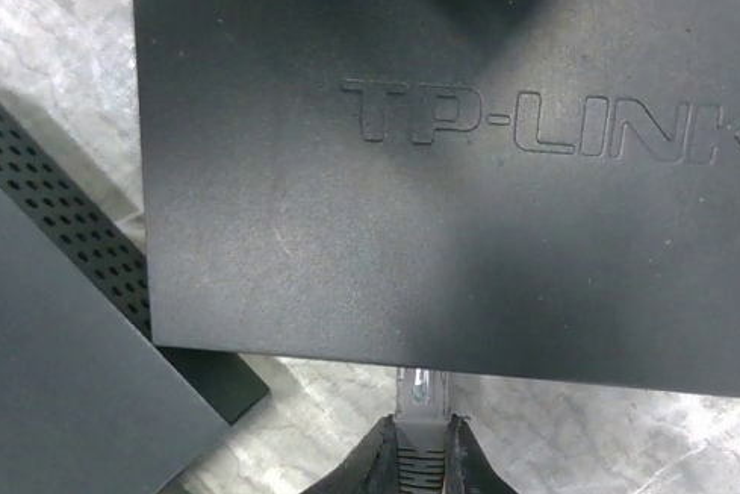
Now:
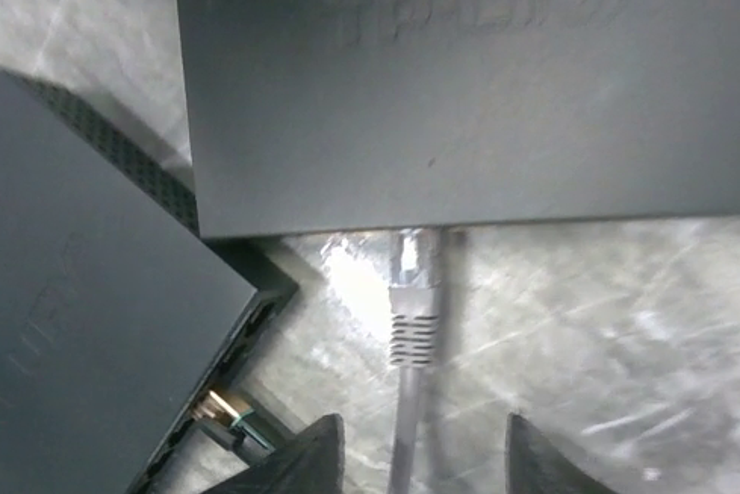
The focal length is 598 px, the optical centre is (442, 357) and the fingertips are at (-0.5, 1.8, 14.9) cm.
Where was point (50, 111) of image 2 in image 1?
out of view
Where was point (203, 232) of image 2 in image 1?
[157, 336]
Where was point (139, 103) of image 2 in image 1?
[78, 145]
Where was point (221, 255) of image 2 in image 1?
[179, 366]
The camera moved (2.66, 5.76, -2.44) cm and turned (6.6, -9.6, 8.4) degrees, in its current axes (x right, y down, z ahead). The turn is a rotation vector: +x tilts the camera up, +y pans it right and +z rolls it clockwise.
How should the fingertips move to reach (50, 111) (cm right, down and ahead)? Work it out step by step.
Match in image 1: out of view, so can't triangulate
Depth by eye ≈ 16.5 cm
Right of the camera ≈ -11.0 cm
Down from the camera ≈ -6.9 cm
Offset = (right, down, depth) − fingertips = (-11.0, -6.9, 16.5) − (-0.5, 1.8, 14.9) = (-10.5, -8.7, 1.6) cm
Is that point where the fingertips would close? no
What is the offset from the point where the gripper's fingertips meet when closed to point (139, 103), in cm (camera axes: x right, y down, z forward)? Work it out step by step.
Match in image 1: (78, 145)
Lens distortion: small
Without the rotation = (78, 145) rotated by (-6.6, 9.6, -8.4) degrees = (192, 276)
Disparity in y = 276 − 103 = 173 px
Pixels from centre = 276 − 357 = -81 px
Depth = (focal length × move down − pixels from centre × move ahead) ÷ disparity = (598 × 5.76 − (-81) × (-2.44)) ÷ 173 = (3444.48 − 197.64) ÷ 173 = 3246.84 ÷ 173 = 18.8 cm
Right of the camera = (x − centre x) × depth ÷ focal length = (139 − 442) × 18.8 ÷ 598 = -9.5 cm
Down from the camera = (y − centre y) × depth ÷ focal length = (103 − 357) × 18.8 ÷ 598 = -8.0 cm
Offset = (right, down, depth) − fingertips = (-9.5, -8.0, 18.8) − (-0.5, 1.8, 14.9) = (-9.0, -9.8, 3.9) cm
Is that point where the fingertips would close? no
